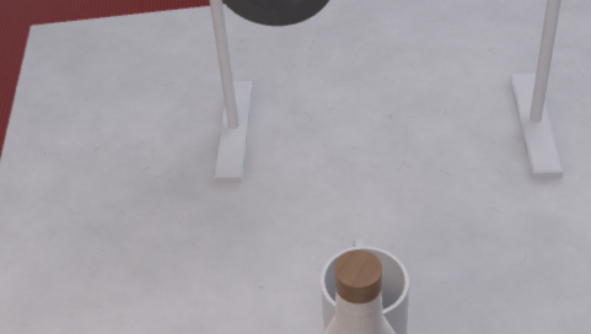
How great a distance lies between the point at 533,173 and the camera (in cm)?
92.1

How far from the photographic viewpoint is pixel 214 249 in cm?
88.5

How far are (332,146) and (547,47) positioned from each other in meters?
0.247

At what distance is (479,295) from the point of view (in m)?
0.829

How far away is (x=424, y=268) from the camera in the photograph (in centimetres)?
85.5

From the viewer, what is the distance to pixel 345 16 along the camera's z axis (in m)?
1.152

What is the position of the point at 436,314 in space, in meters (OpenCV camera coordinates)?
(0.127, 0.133, 0.817)

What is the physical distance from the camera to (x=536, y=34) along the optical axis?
1.099 metres

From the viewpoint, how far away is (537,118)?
966 millimetres

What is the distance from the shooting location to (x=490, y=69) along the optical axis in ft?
3.470

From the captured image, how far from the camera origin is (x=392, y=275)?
738 mm

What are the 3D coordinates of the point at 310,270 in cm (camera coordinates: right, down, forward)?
(1.4, 9.9, 86.0)

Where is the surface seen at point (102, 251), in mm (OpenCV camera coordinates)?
(-194, 85, 892)
